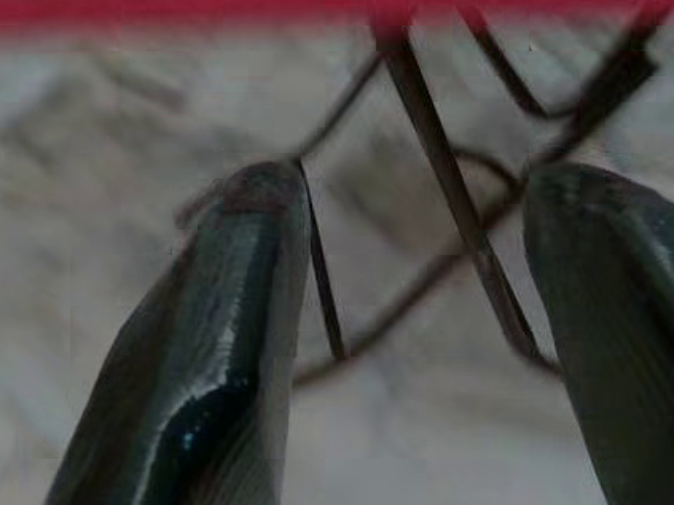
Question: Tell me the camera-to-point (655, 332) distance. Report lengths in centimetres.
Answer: ~6.3 cm

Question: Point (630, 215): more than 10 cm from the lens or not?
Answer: No

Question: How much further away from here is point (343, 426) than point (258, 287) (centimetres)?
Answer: ~83.0 cm

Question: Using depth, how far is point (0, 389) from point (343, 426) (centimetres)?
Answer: ~48.3 cm

